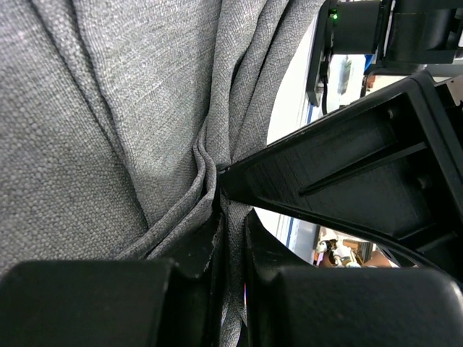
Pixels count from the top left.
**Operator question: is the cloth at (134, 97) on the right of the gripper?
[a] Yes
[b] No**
b

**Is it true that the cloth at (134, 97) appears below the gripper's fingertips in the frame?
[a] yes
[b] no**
b

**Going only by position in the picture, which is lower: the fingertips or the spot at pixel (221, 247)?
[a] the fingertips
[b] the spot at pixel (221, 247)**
b

